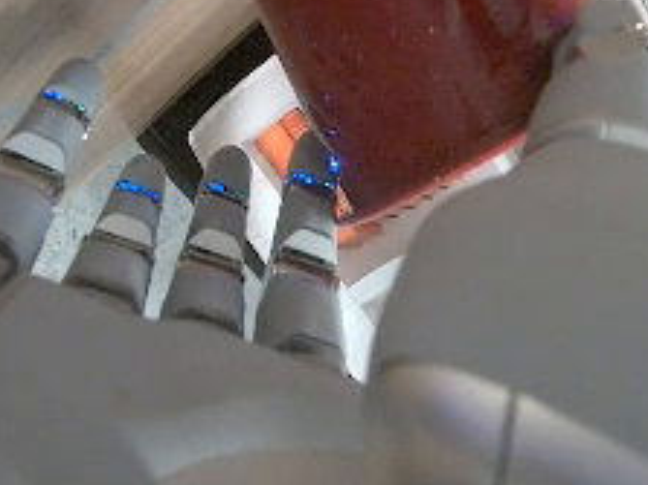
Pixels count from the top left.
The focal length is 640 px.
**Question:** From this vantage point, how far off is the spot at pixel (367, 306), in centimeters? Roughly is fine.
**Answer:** 54 centimeters.

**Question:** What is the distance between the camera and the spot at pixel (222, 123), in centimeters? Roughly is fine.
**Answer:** 50 centimeters.

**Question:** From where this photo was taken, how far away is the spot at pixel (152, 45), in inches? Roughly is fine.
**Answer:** 13 inches.

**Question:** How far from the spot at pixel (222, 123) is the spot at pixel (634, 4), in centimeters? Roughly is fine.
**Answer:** 30 centimeters.

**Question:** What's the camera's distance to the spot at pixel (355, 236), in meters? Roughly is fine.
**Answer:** 0.52 meters.

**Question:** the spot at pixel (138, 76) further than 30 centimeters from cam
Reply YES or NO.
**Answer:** YES.

